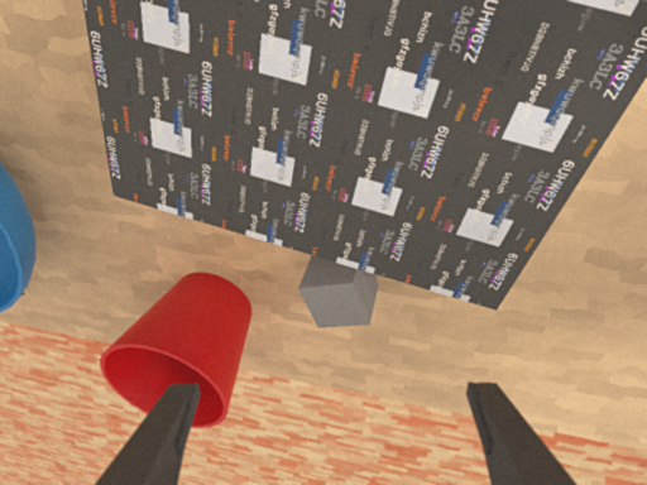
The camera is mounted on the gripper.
### How much extra distance from the camera does the cube seen at (338, 293) have compared with the book seen at (368, 123) in meters?
About 0.068 m

### Find the depth of pixel (528, 159). Report lengths in meters.
About 0.201 m

### Depth check: is the cup seen at (190, 335) in front of pixel (432, 159) from the camera's point of view?
No

### Is pixel (297, 397) more in the foreground than pixel (46, 216)?
No

### What is the depth value of pixel (326, 277) in meters?
About 0.281 m

### Quick one: depth of pixel (279, 303) in meters?
About 0.349 m

